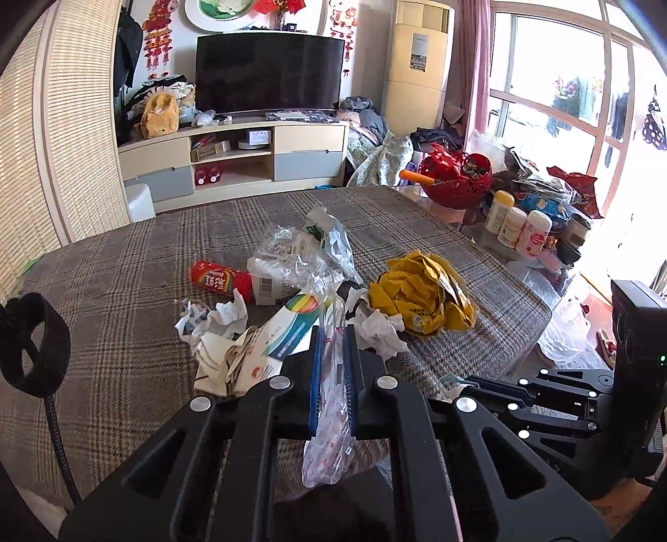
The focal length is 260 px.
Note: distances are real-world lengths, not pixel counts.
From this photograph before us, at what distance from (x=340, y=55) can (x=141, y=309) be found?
2.10 meters

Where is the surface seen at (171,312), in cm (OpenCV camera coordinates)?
(-20.1, 5.4, 27.0)

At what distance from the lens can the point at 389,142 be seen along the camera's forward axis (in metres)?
1.69

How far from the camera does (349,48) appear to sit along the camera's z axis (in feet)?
5.03

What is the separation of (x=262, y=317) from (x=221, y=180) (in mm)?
1470

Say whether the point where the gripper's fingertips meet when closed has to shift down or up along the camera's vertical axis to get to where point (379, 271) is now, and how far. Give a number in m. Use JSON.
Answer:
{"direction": "up", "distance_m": 0.032}

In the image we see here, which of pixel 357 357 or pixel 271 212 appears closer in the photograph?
pixel 357 357

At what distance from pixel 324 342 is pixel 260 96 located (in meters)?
1.88

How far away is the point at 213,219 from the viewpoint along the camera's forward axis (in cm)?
45.6

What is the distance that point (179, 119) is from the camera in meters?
1.17

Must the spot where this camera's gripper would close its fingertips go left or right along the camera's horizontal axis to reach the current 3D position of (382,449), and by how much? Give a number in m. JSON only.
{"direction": "right", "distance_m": 0.042}

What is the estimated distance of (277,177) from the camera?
1.51m

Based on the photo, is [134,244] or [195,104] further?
[195,104]

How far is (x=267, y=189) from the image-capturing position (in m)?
1.53

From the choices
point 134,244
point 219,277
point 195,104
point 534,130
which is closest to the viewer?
point 219,277

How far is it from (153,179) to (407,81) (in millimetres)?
1871

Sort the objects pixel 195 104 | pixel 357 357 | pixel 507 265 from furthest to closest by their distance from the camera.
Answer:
pixel 195 104
pixel 507 265
pixel 357 357

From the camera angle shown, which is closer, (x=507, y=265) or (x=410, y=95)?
(x=507, y=265)

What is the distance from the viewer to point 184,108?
1191mm

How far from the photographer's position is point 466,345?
0.27m

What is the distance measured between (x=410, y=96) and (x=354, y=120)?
499 millimetres

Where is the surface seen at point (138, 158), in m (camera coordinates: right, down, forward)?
(-1.095, -0.621, 1.032)

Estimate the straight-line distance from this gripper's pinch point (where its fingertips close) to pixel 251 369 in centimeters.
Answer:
8.4

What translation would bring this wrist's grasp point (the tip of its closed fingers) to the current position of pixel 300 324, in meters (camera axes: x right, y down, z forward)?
(-0.027, 0.012, 0.078)

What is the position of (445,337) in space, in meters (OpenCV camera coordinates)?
(0.133, 0.082, 0.279)

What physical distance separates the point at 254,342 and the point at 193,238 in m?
0.30

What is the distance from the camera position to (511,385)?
14.0 cm
